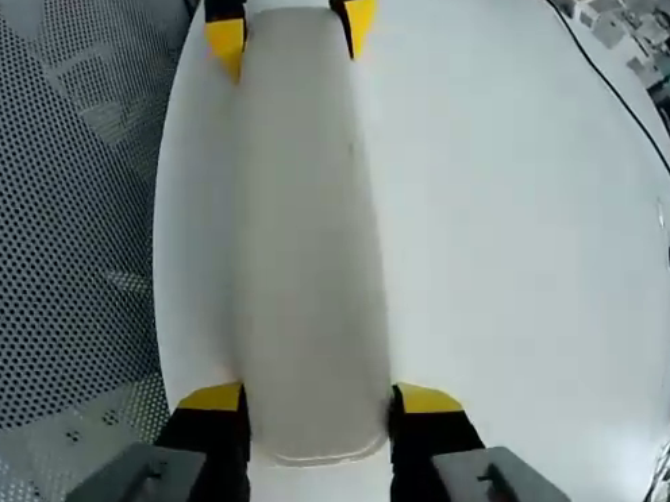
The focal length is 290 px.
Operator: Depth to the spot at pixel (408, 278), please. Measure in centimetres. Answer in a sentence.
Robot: The range from the camera to the spot at pixel (408, 278) is 13.7 cm.
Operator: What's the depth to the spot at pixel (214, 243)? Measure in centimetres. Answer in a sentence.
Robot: Looking through the camera, the spot at pixel (214, 243) is about 13.1 cm away.
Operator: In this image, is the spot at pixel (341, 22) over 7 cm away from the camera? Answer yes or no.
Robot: yes
